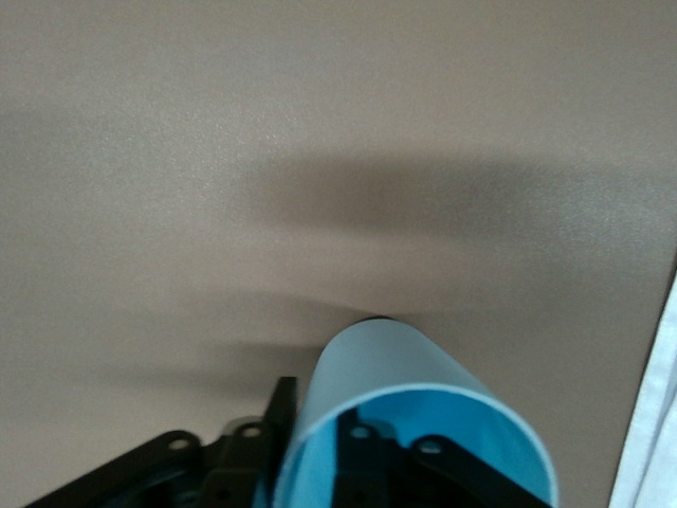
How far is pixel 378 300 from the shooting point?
7.29 inches

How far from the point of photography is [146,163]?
0.174 meters

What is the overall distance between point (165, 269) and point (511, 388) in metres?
0.169

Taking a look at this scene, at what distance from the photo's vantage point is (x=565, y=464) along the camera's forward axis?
20.0cm

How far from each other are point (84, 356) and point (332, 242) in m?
0.128

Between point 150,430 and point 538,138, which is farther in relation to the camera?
point 150,430

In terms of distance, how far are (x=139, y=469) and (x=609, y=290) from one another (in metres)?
0.195

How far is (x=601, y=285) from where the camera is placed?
18.4cm

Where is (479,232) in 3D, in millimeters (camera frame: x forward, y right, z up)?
(180, 61, 11)

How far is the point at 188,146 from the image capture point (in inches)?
6.82

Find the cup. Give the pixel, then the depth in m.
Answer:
[402, 370], 0.118 m

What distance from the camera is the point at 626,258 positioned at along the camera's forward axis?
18.2cm

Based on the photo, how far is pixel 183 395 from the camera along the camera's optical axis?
0.633ft

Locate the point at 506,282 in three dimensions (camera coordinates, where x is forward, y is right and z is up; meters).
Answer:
(0.184, 0.074, -0.011)

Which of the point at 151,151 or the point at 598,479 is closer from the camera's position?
the point at 151,151

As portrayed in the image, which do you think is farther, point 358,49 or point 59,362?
point 59,362

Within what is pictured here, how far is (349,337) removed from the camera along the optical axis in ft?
0.557
